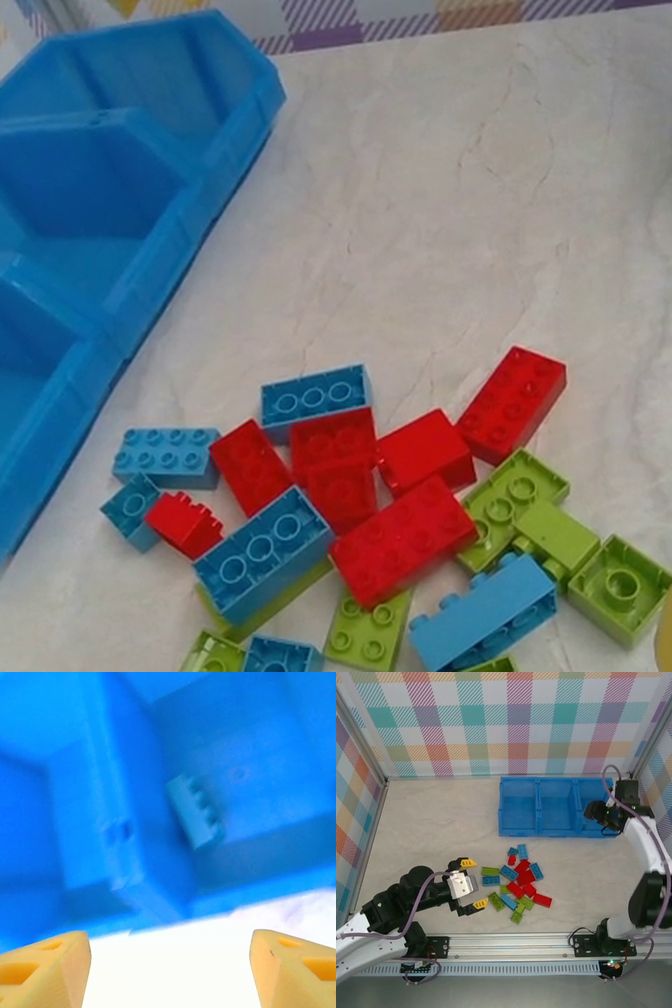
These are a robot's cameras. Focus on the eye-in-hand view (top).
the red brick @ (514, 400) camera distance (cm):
35.7
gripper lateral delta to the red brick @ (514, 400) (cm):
right 10.6
